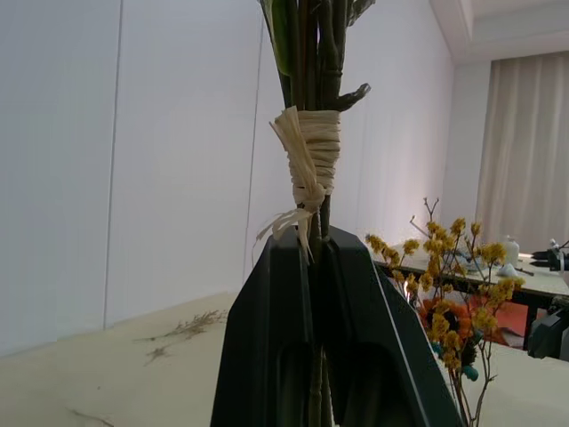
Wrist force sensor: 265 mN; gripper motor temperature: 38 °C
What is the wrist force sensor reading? 265 mN
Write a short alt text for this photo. A dark gripper holds a bundle of green stems tied with pale raffia above a light-coloured table.
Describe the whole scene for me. Two dark gripper fingers are closed around plant stems bound with pale, straw-like strips. Below is a light-coloured table with some dry sprigs lying on it, and thin branches with yellow flowers stand to the right. Behind are tall white panels, a curtain and another table with various items on it.
how far the raffia binding at <309, 148> from the spot at pixel <251, 184> 767mm
